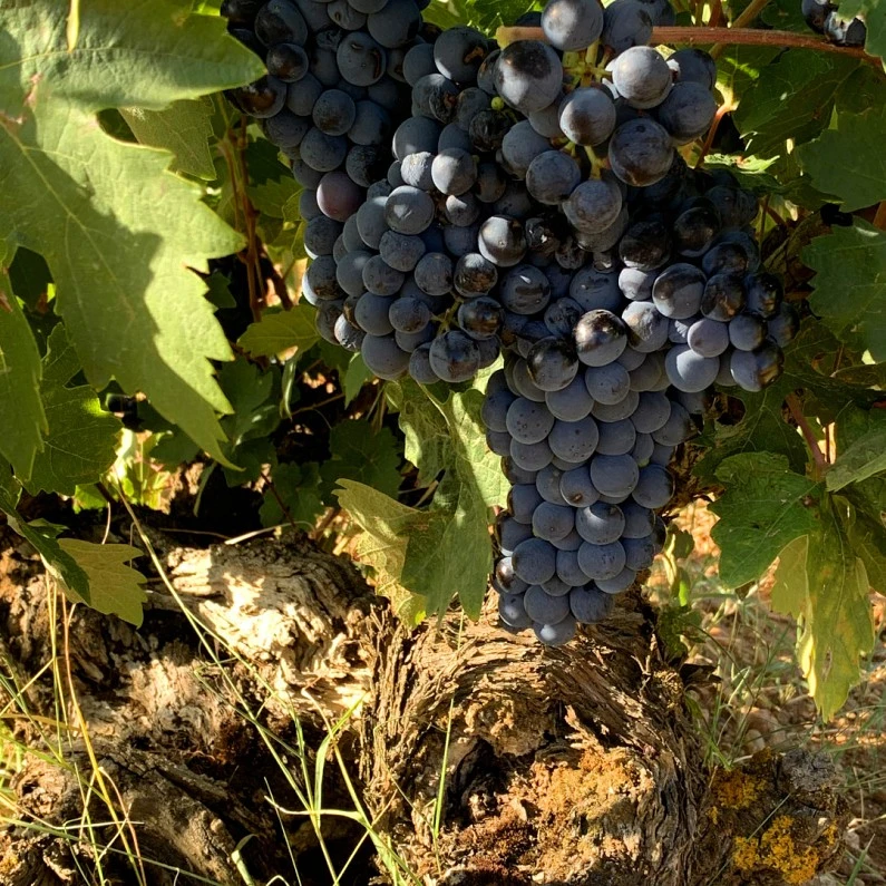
### In this picture, how far from the camera is the shaded leaf at (71, 426) (cm)? No need to be exact.
50

### Depth order question: does the grapevine leaf at (826, 607) come after the yellowing leaf at (109, 577) going away from the camera? Return a boolean.
false

### Give me the depth of the single round grape at (528, 75). (Unit: cm) No need to be exact.
34

### Between the point at (313, 130) and the point at (403, 544), what's closest to the camera?
point at (313, 130)

